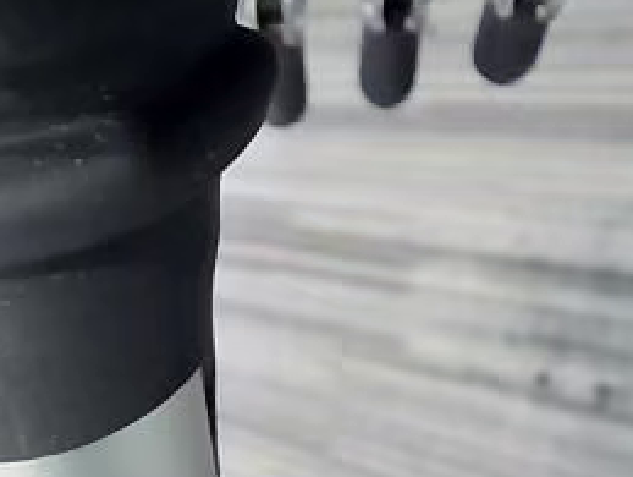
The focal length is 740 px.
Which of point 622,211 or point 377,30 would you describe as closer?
point 377,30

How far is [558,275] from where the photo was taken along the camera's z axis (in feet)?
2.125

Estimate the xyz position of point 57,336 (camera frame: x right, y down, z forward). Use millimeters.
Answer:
(-24, 9, 71)

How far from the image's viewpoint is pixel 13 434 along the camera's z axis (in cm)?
7.5

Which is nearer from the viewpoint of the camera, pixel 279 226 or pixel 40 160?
pixel 40 160

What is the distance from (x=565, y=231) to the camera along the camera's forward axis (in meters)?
0.643

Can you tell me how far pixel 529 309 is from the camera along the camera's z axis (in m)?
0.662

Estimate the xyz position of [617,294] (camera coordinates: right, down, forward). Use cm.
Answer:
(25.2, 4.6, 62.0)

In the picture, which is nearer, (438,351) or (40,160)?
(40,160)

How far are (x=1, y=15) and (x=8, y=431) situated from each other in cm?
4.3

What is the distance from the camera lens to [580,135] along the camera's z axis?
63.5cm

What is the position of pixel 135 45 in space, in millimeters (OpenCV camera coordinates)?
(-14, -15, 57)

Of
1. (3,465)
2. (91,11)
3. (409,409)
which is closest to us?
(91,11)

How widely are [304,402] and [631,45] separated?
18.62 inches

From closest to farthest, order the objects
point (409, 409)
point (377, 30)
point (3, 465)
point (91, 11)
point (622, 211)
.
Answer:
point (91, 11)
point (3, 465)
point (377, 30)
point (622, 211)
point (409, 409)

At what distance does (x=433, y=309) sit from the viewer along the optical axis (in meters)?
0.713

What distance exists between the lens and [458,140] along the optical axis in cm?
69.9

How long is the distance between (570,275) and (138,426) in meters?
0.609

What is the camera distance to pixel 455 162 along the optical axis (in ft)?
2.293

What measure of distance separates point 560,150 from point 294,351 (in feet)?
1.144

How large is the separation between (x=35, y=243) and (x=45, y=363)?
15mm

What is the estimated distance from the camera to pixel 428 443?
71.6 cm
